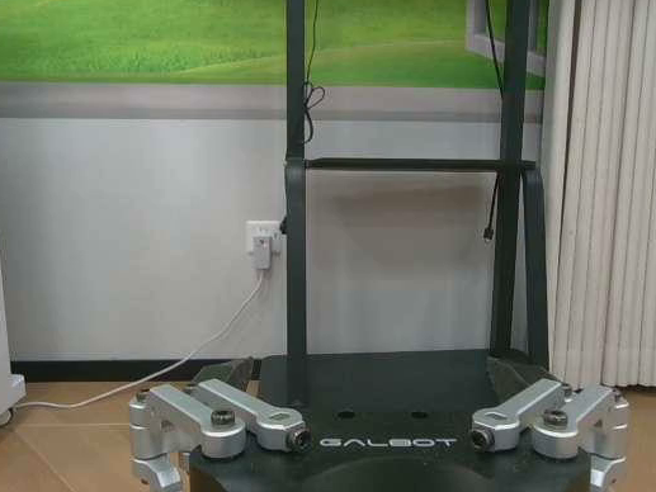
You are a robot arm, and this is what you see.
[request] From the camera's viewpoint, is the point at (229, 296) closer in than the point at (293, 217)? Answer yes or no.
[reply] No
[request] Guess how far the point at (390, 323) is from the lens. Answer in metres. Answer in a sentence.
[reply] Its depth is about 1.35 m.
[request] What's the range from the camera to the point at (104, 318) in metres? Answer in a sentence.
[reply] I'd estimate 1.33 m.
